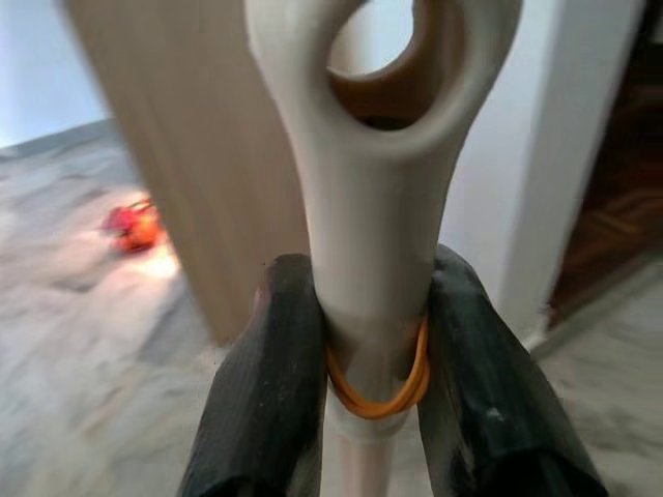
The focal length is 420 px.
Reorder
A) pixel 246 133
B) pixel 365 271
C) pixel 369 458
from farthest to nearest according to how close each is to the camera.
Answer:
pixel 246 133, pixel 369 458, pixel 365 271

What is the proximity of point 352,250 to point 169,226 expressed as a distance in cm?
84.9

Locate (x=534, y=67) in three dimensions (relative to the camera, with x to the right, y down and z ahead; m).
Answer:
(0.234, -0.212, 0.497)

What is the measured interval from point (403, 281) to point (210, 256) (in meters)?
0.89

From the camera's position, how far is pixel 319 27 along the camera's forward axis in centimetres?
7.3

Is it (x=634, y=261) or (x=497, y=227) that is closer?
(x=497, y=227)

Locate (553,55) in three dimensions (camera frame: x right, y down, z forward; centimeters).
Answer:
(24.4, -21.4, 47.1)

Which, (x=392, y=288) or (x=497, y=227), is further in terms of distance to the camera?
(x=497, y=227)

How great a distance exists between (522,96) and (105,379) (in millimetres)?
1086

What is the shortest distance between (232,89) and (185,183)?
199mm

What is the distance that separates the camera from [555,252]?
0.73m

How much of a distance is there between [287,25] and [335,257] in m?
0.04

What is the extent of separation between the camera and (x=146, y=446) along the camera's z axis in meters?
0.89

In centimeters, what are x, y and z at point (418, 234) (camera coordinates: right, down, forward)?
(1.3, -0.2, 6.5)

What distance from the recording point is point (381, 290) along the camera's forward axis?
0.07m

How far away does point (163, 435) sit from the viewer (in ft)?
2.97

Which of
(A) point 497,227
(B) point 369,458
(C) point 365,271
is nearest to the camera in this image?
(C) point 365,271

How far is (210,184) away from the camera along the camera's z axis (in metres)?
0.84

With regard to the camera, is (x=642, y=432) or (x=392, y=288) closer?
(x=392, y=288)

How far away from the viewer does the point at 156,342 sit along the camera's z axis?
1124mm

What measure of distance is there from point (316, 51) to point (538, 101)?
1.709 ft

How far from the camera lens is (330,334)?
76mm

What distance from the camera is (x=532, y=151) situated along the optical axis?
0.55 m
